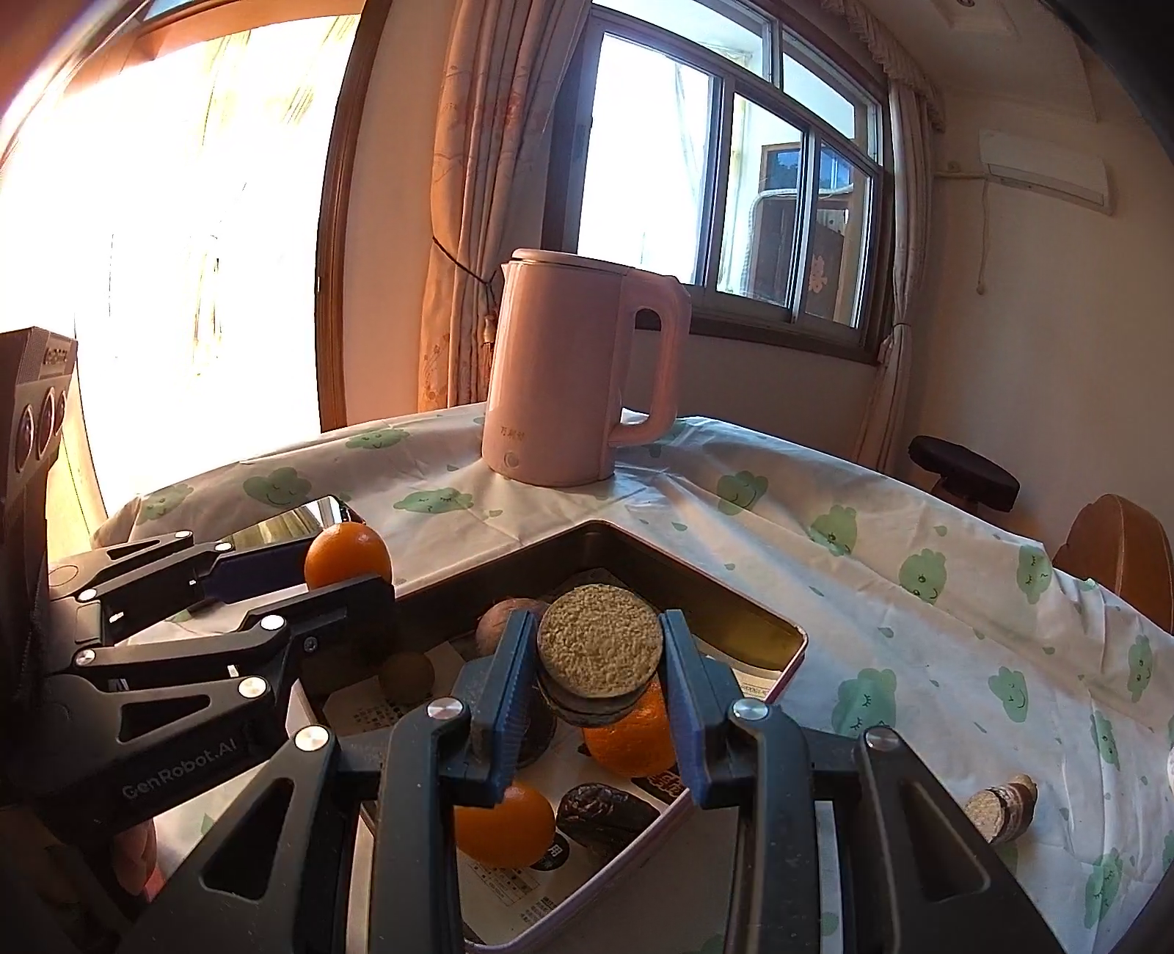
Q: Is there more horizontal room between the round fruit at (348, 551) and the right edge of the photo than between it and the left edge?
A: Yes.
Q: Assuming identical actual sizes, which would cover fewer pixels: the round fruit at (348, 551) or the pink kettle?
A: The pink kettle.
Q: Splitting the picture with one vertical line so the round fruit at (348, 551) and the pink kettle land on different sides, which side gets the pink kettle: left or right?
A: Right.
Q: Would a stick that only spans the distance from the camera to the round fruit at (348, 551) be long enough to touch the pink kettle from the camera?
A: No.
